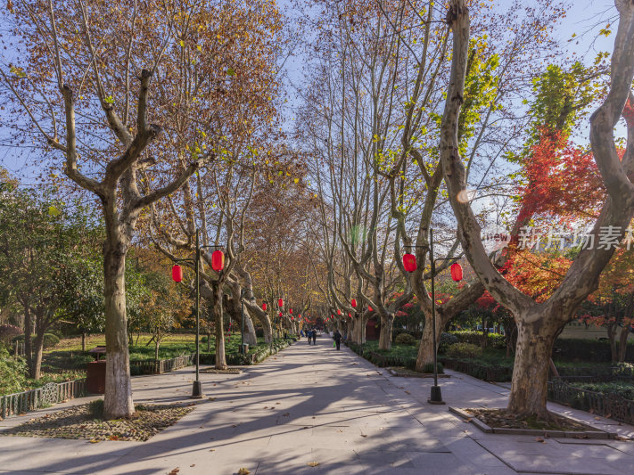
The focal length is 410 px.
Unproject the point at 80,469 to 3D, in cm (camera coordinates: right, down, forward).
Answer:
(-321, 315, 567)

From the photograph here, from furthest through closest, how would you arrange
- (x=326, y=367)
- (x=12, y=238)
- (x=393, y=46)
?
(x=326, y=367) → (x=393, y=46) → (x=12, y=238)

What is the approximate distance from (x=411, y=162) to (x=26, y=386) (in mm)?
15478

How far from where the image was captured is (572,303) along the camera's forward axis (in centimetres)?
743

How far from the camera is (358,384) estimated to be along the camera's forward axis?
1403 cm

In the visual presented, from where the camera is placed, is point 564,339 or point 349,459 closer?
point 349,459

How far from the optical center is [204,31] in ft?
36.3

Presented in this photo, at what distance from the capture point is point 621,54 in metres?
6.92

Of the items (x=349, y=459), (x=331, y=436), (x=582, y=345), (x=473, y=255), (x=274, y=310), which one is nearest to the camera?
(x=349, y=459)

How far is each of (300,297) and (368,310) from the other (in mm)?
34311

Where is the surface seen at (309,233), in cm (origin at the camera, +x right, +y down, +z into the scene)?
(-64, -32, 3743)

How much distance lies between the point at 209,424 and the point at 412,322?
105 ft

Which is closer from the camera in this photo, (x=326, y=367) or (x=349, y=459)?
(x=349, y=459)

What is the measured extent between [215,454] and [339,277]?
52260 mm

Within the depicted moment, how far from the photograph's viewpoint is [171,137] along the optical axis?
518 inches

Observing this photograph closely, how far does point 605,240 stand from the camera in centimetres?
705

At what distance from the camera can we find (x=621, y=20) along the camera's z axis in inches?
281

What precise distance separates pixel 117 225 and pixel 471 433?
7969 millimetres

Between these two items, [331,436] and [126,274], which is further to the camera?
[126,274]

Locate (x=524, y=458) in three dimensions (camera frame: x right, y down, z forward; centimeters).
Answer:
(310, 330, 607)

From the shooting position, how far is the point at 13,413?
9140mm

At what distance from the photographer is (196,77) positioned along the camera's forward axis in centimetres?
1249

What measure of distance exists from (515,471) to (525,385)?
2768mm
